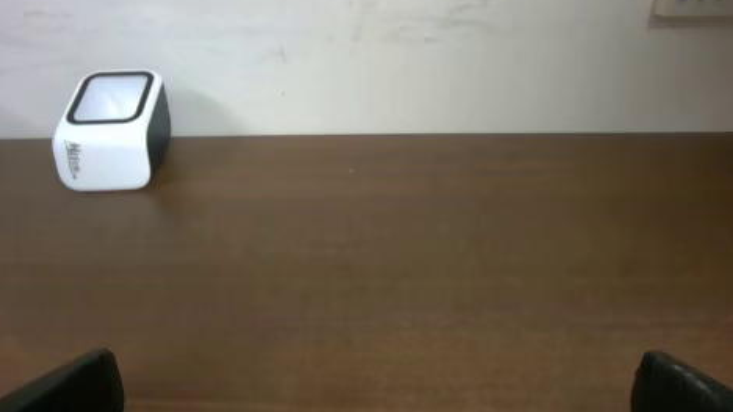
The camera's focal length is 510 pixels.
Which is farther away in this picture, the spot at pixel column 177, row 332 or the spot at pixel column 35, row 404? The spot at pixel column 177, row 332
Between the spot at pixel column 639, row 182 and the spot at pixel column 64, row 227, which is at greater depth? The spot at pixel column 639, row 182
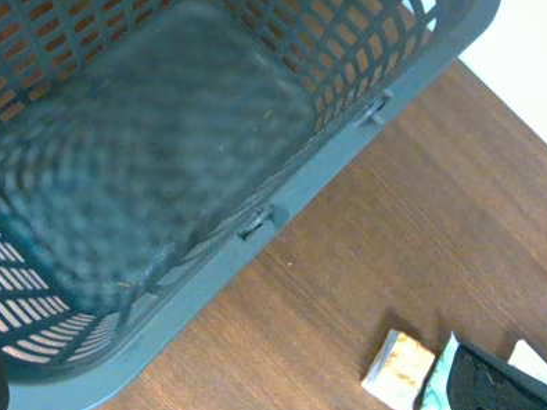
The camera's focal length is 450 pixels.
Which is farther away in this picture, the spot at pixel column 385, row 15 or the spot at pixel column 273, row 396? The spot at pixel column 273, row 396
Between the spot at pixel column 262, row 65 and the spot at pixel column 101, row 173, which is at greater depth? The spot at pixel column 262, row 65
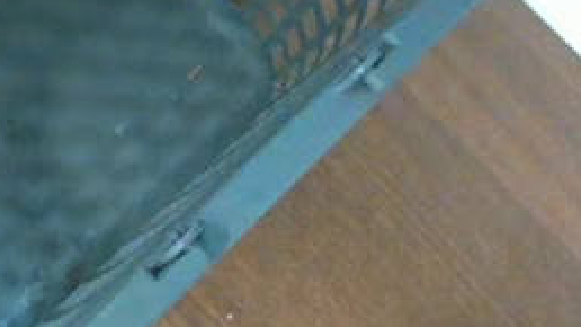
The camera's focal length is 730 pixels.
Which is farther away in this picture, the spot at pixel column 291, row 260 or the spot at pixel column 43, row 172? The spot at pixel column 291, row 260
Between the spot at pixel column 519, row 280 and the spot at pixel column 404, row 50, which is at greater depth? The spot at pixel column 519, row 280
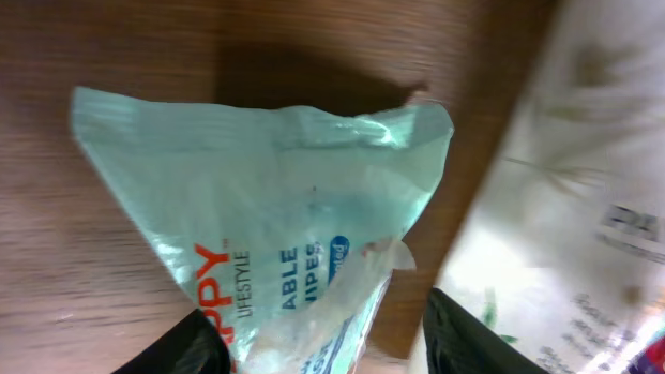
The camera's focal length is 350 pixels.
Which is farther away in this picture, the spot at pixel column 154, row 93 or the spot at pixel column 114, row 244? The spot at pixel column 114, row 244
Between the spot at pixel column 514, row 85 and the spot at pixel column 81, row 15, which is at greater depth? The spot at pixel column 514, row 85
